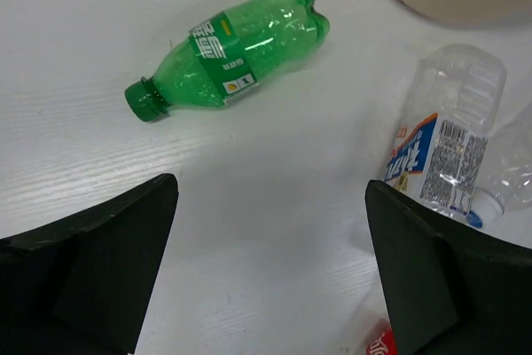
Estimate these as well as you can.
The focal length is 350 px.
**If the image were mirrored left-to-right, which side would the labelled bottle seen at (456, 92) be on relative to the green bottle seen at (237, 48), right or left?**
Left.

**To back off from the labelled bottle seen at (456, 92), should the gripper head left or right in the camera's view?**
Left.

